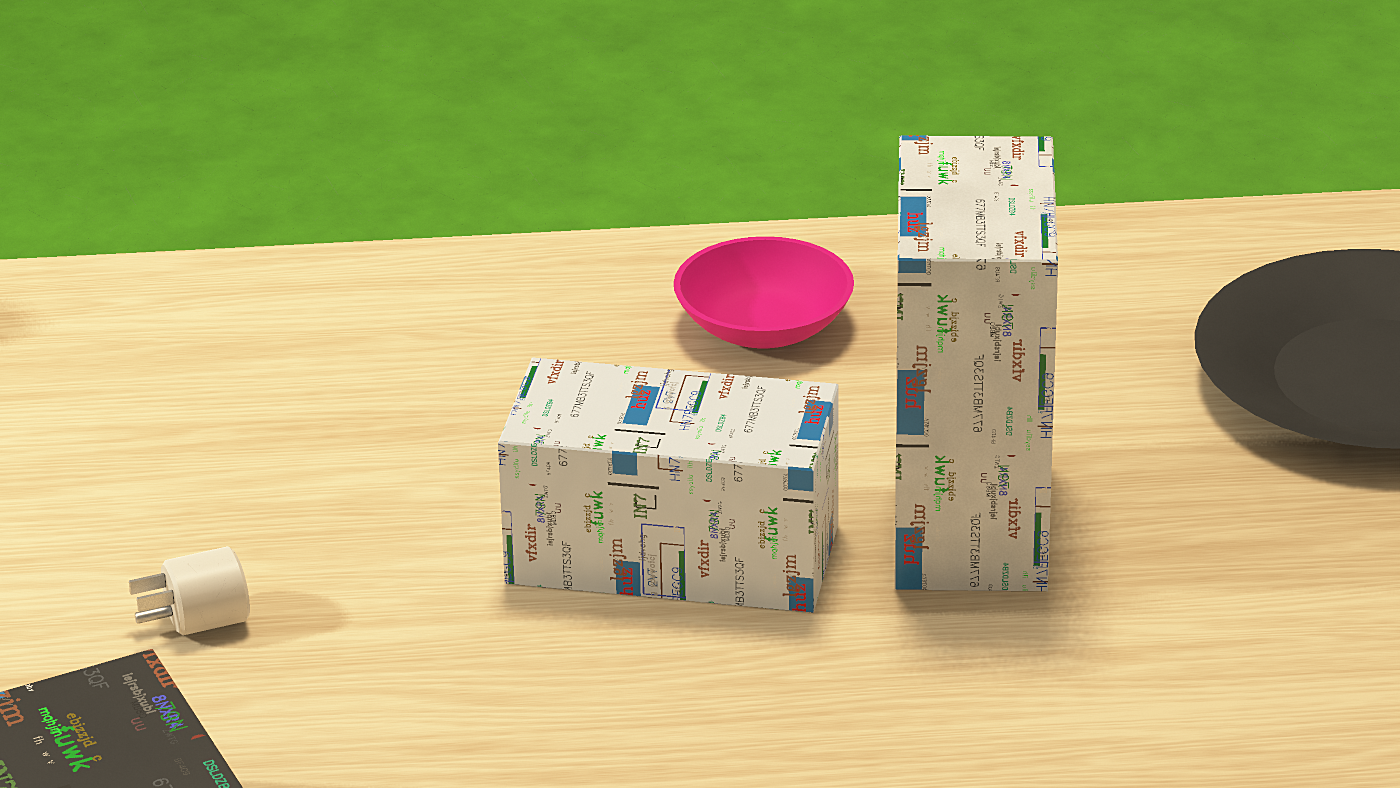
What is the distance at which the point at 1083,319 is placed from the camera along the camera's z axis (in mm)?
2035

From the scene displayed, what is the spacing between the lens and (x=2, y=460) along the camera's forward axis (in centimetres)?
195.3

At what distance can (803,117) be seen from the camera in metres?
3.895

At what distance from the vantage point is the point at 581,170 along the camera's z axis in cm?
382.5

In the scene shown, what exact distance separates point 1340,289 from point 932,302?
0.316 m

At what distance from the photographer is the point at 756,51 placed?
13.108 feet

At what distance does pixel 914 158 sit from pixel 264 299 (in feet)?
1.196

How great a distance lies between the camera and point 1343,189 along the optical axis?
3.778 m

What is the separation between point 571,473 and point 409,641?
95 mm

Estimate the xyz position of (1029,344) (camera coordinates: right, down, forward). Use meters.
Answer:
(0.131, -0.020, 1.793)

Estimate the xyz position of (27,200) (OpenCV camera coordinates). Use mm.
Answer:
(-564, -162, 3797)

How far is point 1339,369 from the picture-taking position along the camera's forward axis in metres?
1.990

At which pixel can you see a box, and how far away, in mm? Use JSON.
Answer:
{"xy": [670, 484], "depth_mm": 1827}

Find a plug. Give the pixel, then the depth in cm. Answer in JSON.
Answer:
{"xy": [195, 592], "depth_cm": 182.7}

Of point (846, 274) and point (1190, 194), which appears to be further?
point (1190, 194)

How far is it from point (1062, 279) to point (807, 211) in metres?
1.702

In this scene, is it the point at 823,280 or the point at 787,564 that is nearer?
the point at 787,564

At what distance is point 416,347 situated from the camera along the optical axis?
79.71 inches

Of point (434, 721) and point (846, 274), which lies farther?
point (846, 274)
